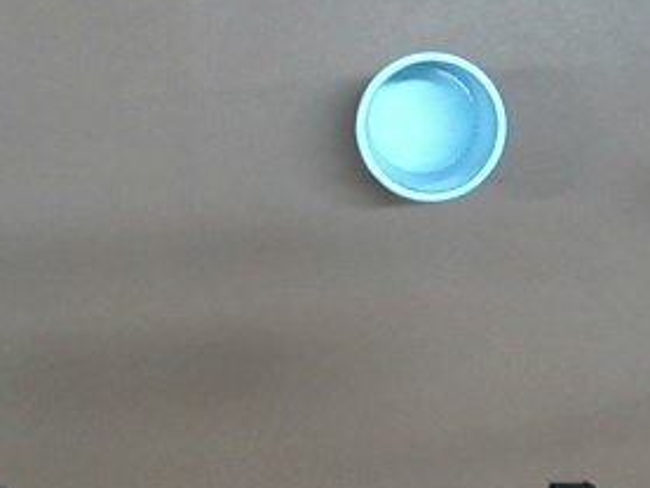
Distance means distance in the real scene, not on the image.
Q: I'm wondering how far the spot at pixel x=381, y=444 is from the spot at pixel x=228, y=482. Round it.
A: 0.12 m
Q: From where this photo was taken, how far away is the spot at pixel x=228, y=482? Round it.
A: 0.69 m
Q: Checking: how far is the spot at pixel x=266, y=444 from my camera right now? Round it.
A: 0.68 m
Q: What's the camera's distance to the blue cup seen at x=430, y=125? Round it.
A: 0.62 m
